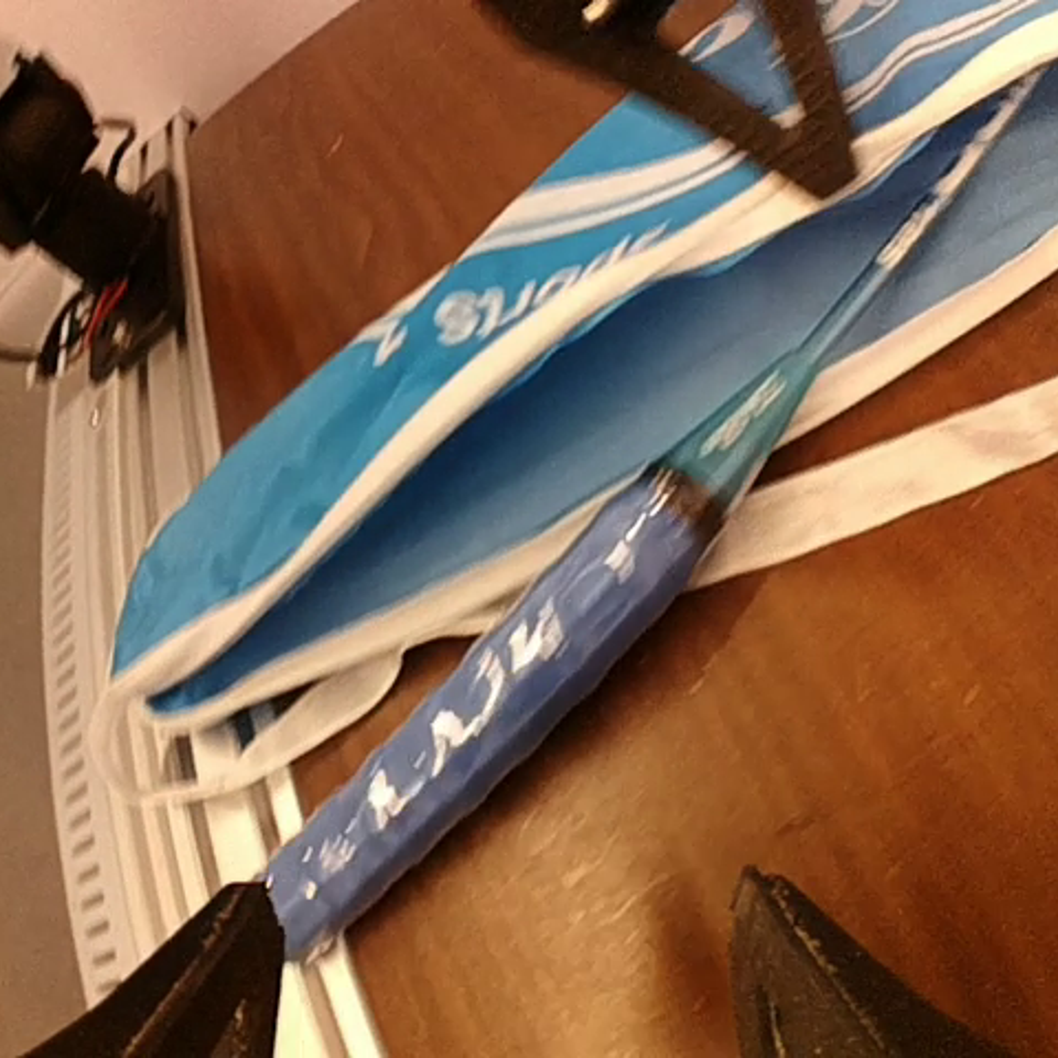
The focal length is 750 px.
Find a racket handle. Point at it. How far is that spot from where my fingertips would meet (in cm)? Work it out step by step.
Where the fingertips would meet: at (503, 924), depth: about 9.2 cm
Racket handle: at (600, 596), depth: about 16.1 cm
Ahead = object depth - fingertip depth = 16.1 - 9.2 = 6.9 cm
Right of the fingertips: about 2.2 cm
Down from the fingertips: about -3.9 cm
Straight-line distance = sqrt(ahead^2 + right^2 + down^2) = sqrt(6.9^2 + 2.2^2 + (-3.9)^2) = 8.2 cm
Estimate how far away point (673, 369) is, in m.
0.19
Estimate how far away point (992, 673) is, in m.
0.14
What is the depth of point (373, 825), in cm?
16.9
